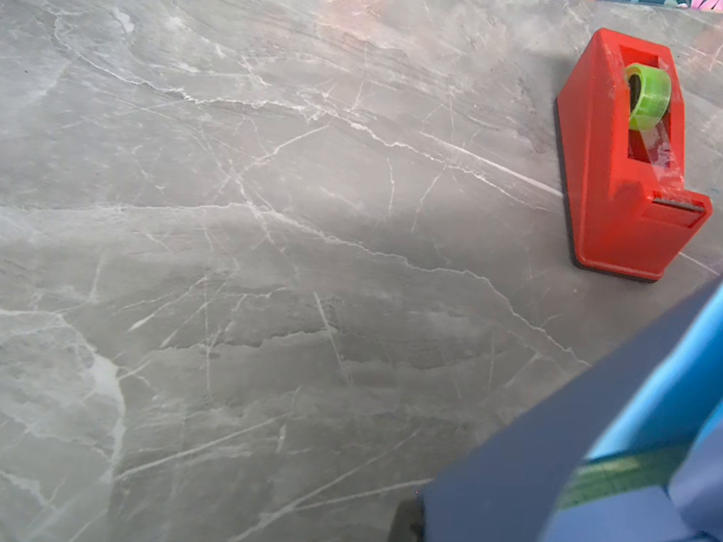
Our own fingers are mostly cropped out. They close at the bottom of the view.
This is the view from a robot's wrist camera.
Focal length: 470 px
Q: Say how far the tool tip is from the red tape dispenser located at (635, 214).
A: approximately 22.3 cm
